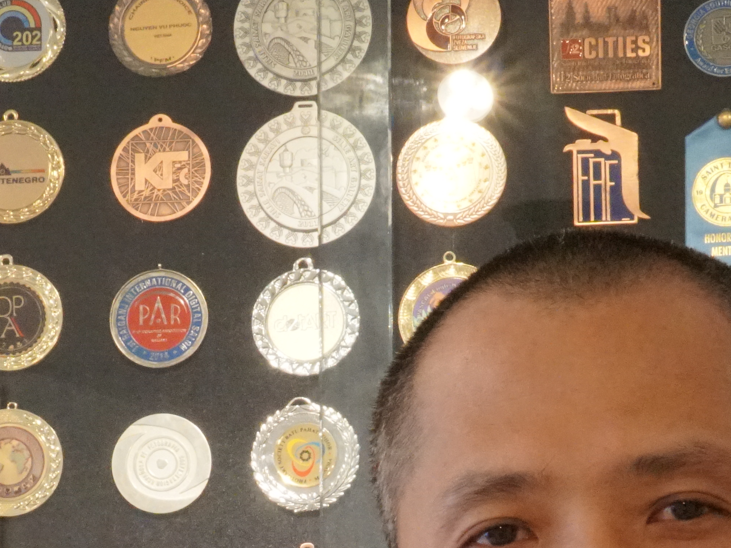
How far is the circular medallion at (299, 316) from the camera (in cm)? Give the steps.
Endpoints: (305, 257), (305, 376)
True span ≈ 6.9 cm
Apparent span = 376 - 257 = 119 px
Focal length ≈ 3330 px
Depth = focal length * true span / apparent span = 3330 * 6.9 / 119 = 193.1 cm
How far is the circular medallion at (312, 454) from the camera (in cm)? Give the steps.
Endpoints: (303, 397), (303, 511)
True span ≈ 6.7 cm
Apparent span = 511 - 397 = 114 px
Depth = focal length * true span / apparent span = 3330 * 6.7 / 114 = 195.7 cm
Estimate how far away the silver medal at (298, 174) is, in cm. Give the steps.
Endpoints: (306, 101), (306, 248)
True span ≈ 8.5 cm
Apparent span = 248 - 101 = 147 px
Depth = focal length * true span / apparent span = 3330 * 8.5 / 147 = 192.6 cm
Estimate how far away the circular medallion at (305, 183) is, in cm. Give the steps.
Endpoints: (305, 101), (305, 247)
True span ≈ 8.5 cm
Apparent span = 247 - 101 = 146 px
Depth = focal length * true span / apparent span = 3330 * 8.5 / 146 = 193.9 cm
